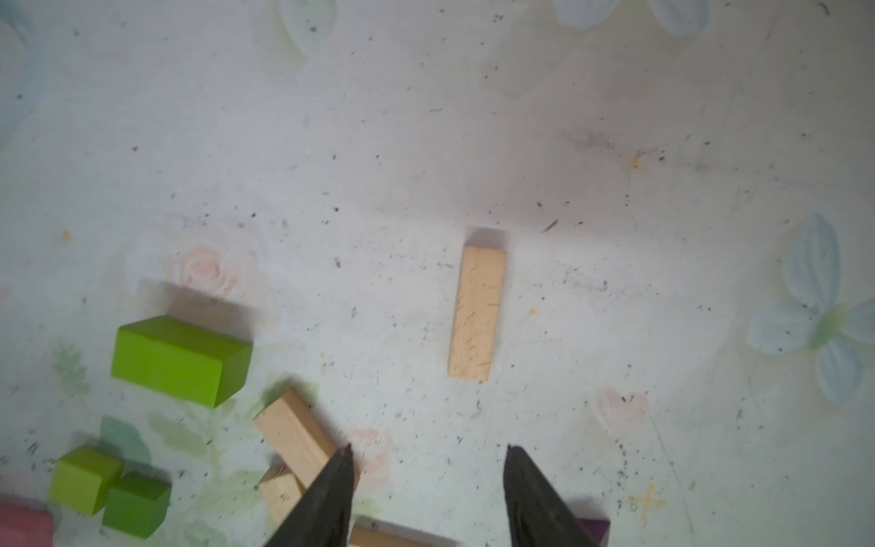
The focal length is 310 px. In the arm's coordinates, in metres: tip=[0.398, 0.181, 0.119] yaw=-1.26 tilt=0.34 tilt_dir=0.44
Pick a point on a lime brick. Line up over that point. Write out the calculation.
Lime brick: at (174, 358)
Going straight down, the gripper lands at: (433, 349)
Gap right in the image ≈ -0.143 m
Gap up in the image ≈ 0.006 m, ignoring height (the point only appears below the landing spot because of the viewpoint)
Image right, in the arm's axes = (cos(yaw), sin(yaw)) = (cos(-1.26), sin(-1.26)) = (0.306, -0.952)
Image up, in the arm's axes = (-sin(yaw), cos(yaw)) = (0.952, 0.306)
Move = gap right × image right + gap up × image up = -0.143 × (0.306, -0.952) + 0.006 × (0.952, 0.306) = (-0.038, 0.138) m
Target = tip + move = (0.398, 0.181) + (-0.038, 0.138) = (0.360, 0.319) m
Length of the move = √((-0.038)² + 0.138²) = 0.143 m
Lined up already (within 0.02 m)? 0.143 ≥ 0.02, so no
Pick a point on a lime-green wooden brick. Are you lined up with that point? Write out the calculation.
Lime-green wooden brick: at (138, 500)
Going straight down, the gripper lands at: (433, 349)
Gap right in the image ≈ -0.191 m
Gap up in the image ≈ -0.089 m
Image right, in the arm's axes = (cos(yaw), sin(yaw)) = (cos(-1.26), sin(-1.26)) = (0.306, -0.952)
Image up, in the arm's axes = (-sin(yaw), cos(yaw)) = (0.952, 0.306)
Move = gap right × image right + gap up × image up = -0.191 × (0.306, -0.952) + (-0.089) × (0.952, 0.306) = (-0.143, 0.155) m
Target = tip + move = (0.398, 0.181) + (-0.143, 0.155) = (0.255, 0.336) m
Length of the move = √((-0.143)² + 0.155²) = 0.211 m
Lined up (within 0.02 m)? 0.211 ≥ 0.02, so no
